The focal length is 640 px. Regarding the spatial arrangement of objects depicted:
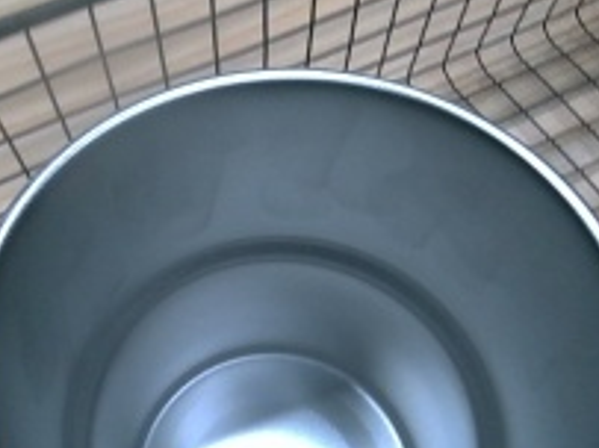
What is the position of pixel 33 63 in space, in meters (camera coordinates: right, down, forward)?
(-0.089, -0.054, 0.210)

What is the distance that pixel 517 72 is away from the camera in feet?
0.721

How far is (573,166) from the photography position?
202 millimetres

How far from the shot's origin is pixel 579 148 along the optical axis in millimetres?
205

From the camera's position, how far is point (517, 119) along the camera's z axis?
21.0 centimetres

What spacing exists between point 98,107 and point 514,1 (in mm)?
147

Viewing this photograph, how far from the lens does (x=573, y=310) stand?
0.254ft

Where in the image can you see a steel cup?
(305, 358)

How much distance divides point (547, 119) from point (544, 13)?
1.83 inches

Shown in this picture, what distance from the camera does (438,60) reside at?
22.1 cm

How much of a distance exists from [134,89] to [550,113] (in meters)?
0.131

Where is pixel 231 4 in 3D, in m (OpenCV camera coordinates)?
(-0.025, -0.077, 0.228)

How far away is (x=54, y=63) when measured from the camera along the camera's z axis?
21.0cm

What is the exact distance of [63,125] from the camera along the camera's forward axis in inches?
7.66
